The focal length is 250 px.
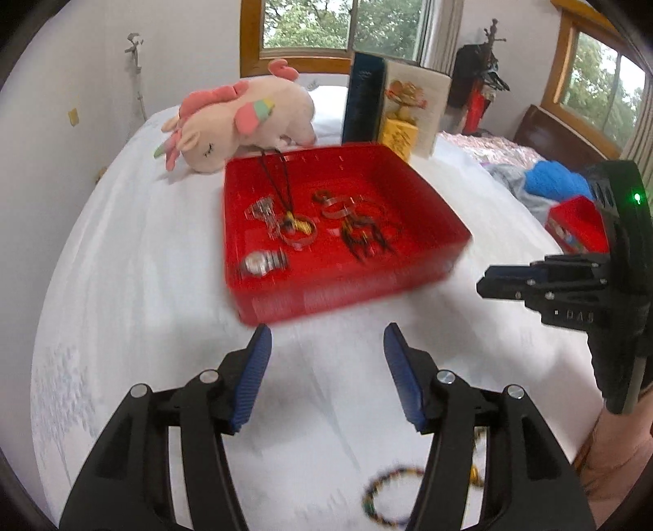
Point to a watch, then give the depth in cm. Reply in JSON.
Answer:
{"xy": [261, 261], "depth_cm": 26.7}

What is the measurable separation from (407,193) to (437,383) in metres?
0.309

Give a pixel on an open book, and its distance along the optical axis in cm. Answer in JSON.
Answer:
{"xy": [416, 106], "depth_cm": 39.3}

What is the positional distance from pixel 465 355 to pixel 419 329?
0.059m

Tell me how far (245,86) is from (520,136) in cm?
269.7

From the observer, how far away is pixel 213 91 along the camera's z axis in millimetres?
309

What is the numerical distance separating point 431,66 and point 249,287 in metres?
2.295

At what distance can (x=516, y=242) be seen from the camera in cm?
34.1

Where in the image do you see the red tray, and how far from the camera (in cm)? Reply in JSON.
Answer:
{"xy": [326, 281], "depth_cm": 20.2}

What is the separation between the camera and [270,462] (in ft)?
0.509

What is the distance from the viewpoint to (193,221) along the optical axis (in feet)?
1.053

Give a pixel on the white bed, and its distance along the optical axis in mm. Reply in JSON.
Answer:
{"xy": [143, 286], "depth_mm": 249}

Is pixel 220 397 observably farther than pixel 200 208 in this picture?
No

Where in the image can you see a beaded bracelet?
[388,498]

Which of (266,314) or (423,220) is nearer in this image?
(266,314)

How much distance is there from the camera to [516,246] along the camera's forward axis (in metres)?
0.336

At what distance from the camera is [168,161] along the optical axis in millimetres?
342

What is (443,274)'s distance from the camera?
0.865ft

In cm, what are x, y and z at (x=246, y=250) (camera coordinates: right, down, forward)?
(-9.8, -2.2, 29.2)

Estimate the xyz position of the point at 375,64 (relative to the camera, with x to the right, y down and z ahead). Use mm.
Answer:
(85, -363, 330)

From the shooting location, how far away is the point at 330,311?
0.804ft

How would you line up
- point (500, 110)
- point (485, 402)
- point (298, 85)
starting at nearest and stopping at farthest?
1. point (485, 402)
2. point (298, 85)
3. point (500, 110)

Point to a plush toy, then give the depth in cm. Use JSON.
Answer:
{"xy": [241, 119], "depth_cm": 33.7}
